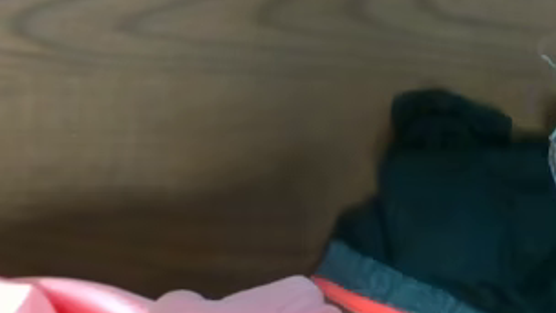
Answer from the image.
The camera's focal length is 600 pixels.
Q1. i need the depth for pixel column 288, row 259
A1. about 52.1 centimeters

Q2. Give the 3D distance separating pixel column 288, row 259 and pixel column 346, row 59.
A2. about 20.8 centimeters

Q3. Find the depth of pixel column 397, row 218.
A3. about 50.8 centimeters

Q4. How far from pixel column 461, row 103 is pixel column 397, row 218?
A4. about 13.5 centimeters

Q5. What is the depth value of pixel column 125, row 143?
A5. about 55.0 centimeters

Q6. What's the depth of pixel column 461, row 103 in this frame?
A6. about 55.9 centimeters

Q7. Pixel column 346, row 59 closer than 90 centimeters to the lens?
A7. yes

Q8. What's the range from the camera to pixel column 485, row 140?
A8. about 53.3 centimeters

